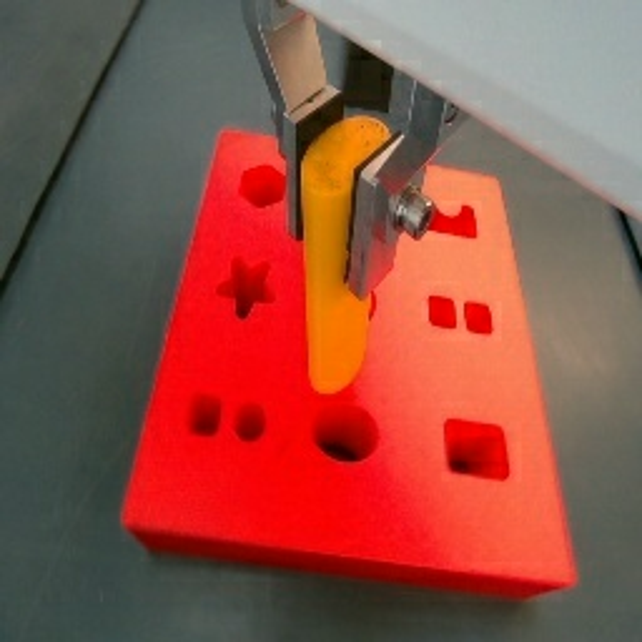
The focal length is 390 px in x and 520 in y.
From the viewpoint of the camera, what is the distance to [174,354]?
8.99 inches

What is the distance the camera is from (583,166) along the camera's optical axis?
6.2 centimetres

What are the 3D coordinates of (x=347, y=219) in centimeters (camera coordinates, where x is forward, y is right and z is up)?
(12.5, 1.1, 2.5)

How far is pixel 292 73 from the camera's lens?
12.0cm

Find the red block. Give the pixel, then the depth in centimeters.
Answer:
[515,522], 20.7 centimeters

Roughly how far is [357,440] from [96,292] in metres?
0.214

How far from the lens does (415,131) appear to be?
10.0 centimetres

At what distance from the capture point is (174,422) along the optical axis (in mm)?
212

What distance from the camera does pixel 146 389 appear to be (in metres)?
0.270

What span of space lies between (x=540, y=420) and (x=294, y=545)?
155 mm

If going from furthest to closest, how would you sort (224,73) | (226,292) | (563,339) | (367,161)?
(224,73) > (563,339) > (226,292) > (367,161)

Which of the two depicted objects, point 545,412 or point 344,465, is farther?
point 545,412

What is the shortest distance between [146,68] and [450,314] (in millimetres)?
374

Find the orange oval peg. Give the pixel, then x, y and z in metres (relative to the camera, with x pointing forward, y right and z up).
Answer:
[334, 264], at (0.137, 0.007, 0.015)

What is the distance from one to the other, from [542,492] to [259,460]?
156 mm

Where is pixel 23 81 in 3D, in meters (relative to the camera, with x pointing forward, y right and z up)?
(0.361, -0.268, 0.168)

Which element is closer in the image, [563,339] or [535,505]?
[535,505]

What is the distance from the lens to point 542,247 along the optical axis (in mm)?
363

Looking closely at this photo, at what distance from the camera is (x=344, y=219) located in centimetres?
12.5
